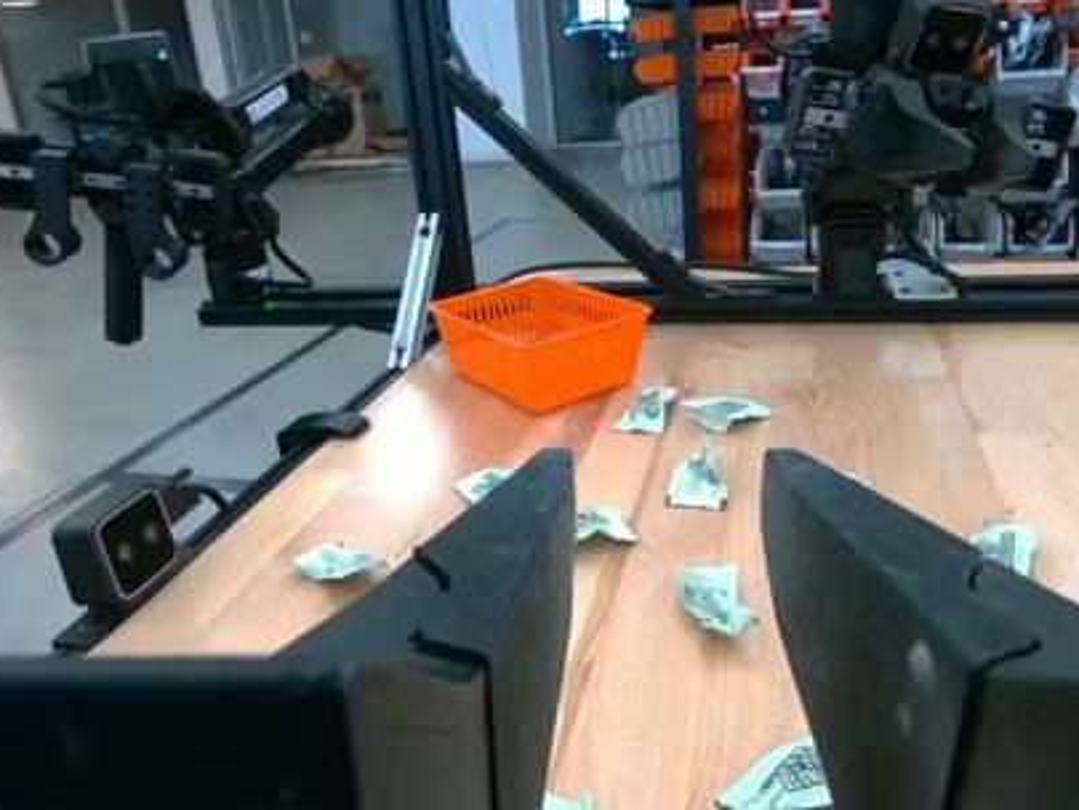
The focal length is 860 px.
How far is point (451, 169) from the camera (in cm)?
78.4
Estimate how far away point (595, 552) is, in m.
0.43
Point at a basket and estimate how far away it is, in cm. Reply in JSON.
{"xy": [515, 355], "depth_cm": 58.9}
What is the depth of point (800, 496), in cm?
9.1
